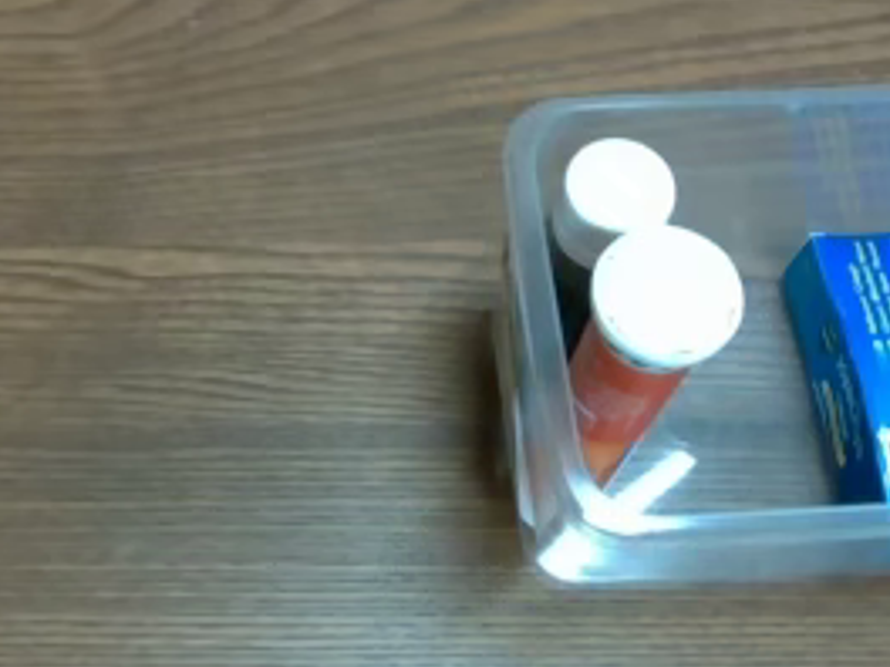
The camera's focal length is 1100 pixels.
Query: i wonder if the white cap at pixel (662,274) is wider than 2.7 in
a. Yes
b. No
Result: b
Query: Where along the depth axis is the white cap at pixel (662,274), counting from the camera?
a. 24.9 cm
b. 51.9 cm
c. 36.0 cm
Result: a
